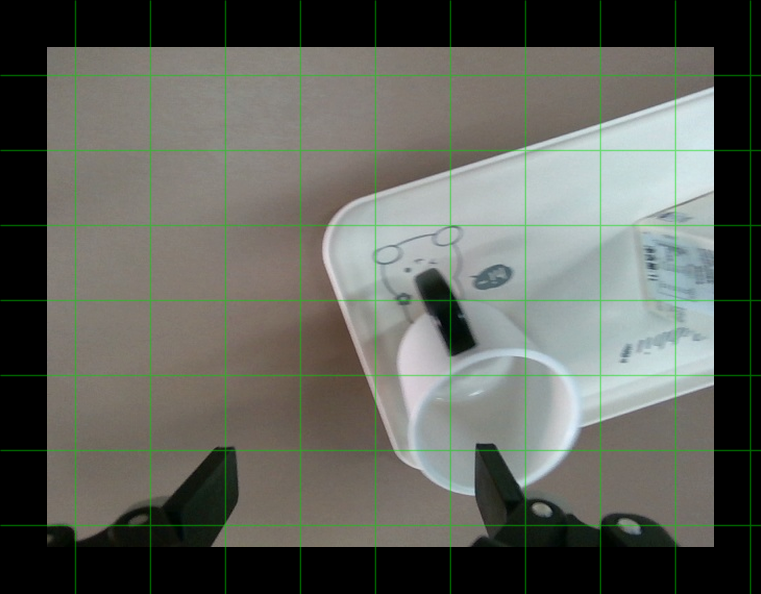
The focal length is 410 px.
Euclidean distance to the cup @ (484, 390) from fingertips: 17.1 cm
